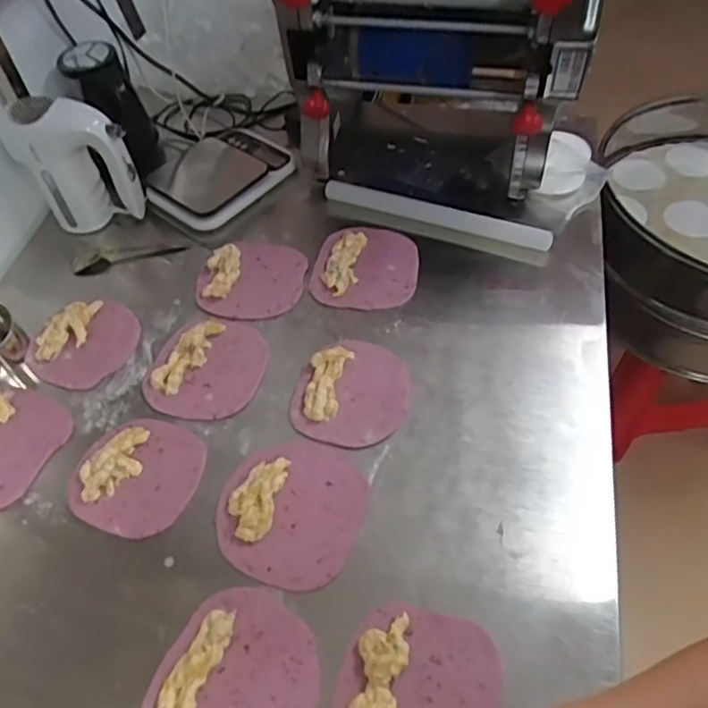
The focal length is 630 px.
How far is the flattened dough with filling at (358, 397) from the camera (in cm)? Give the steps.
Opposite edges: (291, 399), (410, 399)
Actual size ≈ 13.4 cm
Size in the image = 410 - 291 = 119 px
Depth = focal length · actual size / size in the image = 630 · 13.4 / 119 = 70.9 cm
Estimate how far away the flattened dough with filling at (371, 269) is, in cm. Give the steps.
Opposite edges: (311, 273), (418, 272)
Actual size ≈ 14.2 cm
Size in the image = √((418 - 311)² + (273 - 272)²) = 107 px
Depth = focal length · actual size / size in the image = 630 · 14.2 / 107 = 83.6 cm
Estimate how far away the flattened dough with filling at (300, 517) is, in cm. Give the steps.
Opposite edges: (215, 517), (363, 516)
Actual size ≈ 14.9 cm
Size in the image = √((363 - 215)² + (517 - 516)²) = 148 px
Depth = focal length · actual size / size in the image = 630 · 14.9 / 148 = 63.4 cm
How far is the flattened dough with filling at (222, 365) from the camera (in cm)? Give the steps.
Opposite edges: (144, 377), (262, 377)
Actual size ≈ 13.9 cm
Size in the image = 262 - 144 = 118 px
Depth = focal length · actual size / size in the image = 630 · 13.9 / 118 = 74.2 cm
